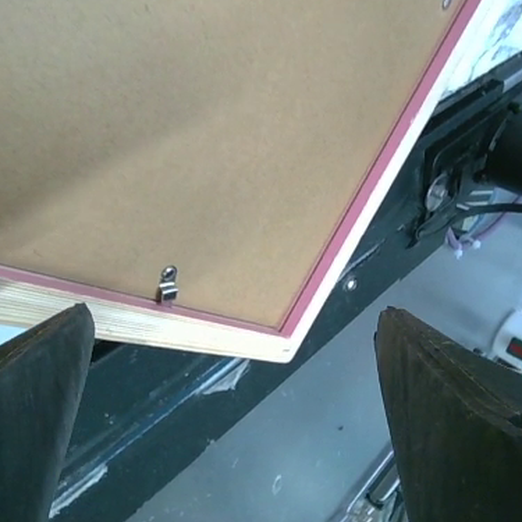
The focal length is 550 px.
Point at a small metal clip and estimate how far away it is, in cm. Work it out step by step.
Pixel: (167, 291)
Edges: (167, 266), (167, 305)
Apparent size = 305 - 266 = 39 px
Real size: about 1.7 cm
Distance from the camera = focal length * real size / apparent size = 550 * 1.7 / 39 = 24.0 cm
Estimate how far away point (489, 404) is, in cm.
8.2
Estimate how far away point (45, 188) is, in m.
0.17
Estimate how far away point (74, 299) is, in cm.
19.0
